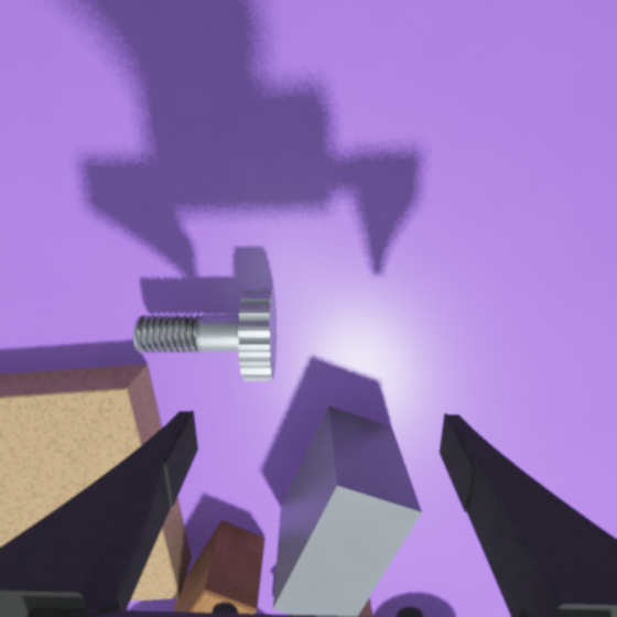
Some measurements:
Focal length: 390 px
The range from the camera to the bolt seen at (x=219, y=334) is 19cm.
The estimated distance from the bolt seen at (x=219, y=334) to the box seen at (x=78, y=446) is 11cm.
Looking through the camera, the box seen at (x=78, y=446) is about 21cm away.
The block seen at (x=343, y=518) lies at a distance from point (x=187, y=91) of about 22cm.
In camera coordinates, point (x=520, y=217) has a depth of 21cm.
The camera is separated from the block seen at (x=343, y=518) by 18cm.
